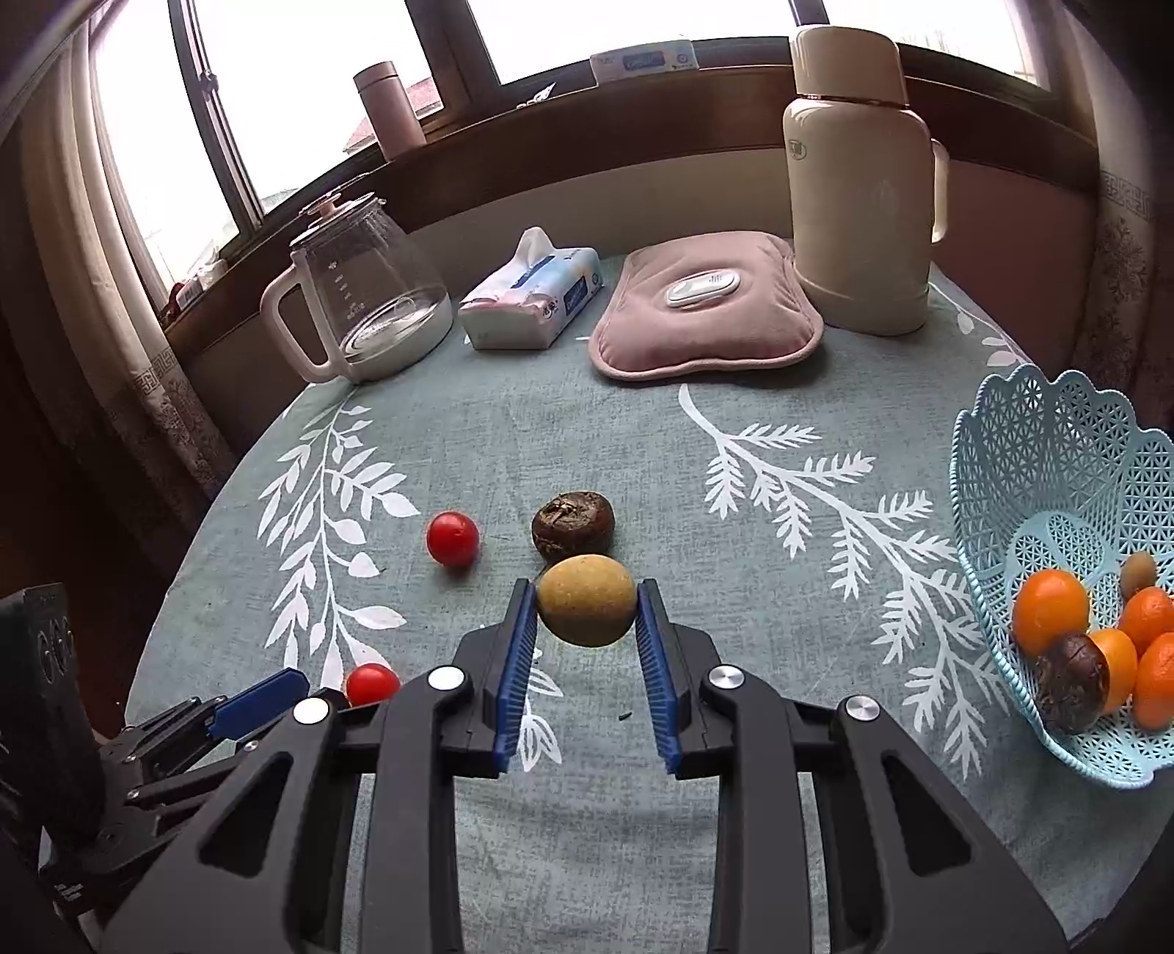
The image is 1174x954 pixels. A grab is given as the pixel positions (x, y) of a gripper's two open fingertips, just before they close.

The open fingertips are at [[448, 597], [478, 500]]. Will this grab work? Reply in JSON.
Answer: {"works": true}

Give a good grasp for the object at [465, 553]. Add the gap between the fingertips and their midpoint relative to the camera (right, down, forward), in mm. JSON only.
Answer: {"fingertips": [[422, 575], [493, 517]], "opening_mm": 52, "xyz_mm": [-69, 36, 241]}

